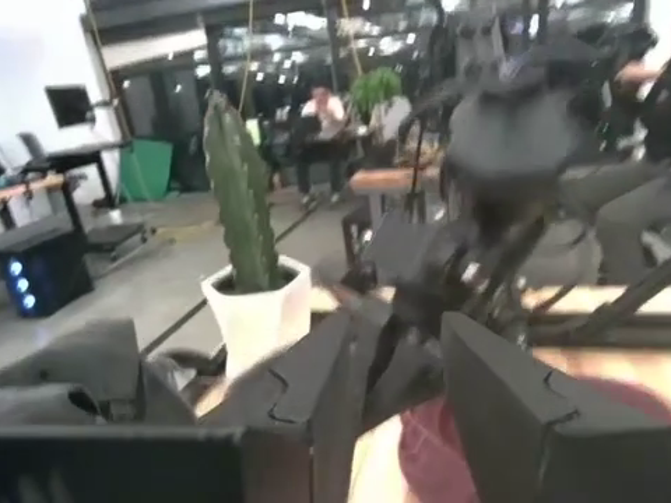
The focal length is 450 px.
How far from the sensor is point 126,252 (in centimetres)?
408.9

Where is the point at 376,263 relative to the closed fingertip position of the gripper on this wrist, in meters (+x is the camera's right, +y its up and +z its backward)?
(0.008, 0.013, -0.144)

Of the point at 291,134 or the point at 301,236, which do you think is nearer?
the point at 301,236

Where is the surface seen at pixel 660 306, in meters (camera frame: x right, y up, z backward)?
(0.477, -0.081, -0.636)

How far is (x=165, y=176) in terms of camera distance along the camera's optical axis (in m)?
5.21

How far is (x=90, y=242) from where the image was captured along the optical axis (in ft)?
12.41

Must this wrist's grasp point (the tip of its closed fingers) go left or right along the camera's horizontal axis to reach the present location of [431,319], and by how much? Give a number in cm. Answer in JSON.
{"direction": "right", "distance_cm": 4.4}

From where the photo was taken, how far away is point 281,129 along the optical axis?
4.35 meters

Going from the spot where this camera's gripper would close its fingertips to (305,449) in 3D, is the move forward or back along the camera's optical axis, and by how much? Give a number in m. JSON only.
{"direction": "back", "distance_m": 0.050}

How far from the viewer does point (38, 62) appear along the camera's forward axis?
170.65 inches

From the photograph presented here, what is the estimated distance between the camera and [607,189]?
197.9 centimetres

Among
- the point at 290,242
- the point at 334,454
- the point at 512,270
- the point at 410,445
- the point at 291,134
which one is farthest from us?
the point at 291,134

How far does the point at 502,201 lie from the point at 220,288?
1.523 ft

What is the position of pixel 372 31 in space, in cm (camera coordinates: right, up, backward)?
(33.4, 196.2, -402.5)

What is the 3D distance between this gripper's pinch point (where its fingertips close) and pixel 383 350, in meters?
0.18

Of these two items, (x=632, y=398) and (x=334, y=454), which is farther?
(x=632, y=398)

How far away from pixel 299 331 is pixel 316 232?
3.28 meters

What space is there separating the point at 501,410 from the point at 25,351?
3.28 m

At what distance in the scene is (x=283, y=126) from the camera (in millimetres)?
4342

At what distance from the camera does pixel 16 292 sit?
314.5cm

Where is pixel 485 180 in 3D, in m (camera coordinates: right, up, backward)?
(0.080, 0.038, -0.237)

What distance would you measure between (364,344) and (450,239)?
0.291ft

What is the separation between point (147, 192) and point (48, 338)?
273.6cm

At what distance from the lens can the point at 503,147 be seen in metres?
0.24

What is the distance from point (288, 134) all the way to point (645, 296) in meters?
4.05

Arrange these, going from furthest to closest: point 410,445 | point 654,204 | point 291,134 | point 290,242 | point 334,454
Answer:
point 291,134
point 290,242
point 654,204
point 410,445
point 334,454
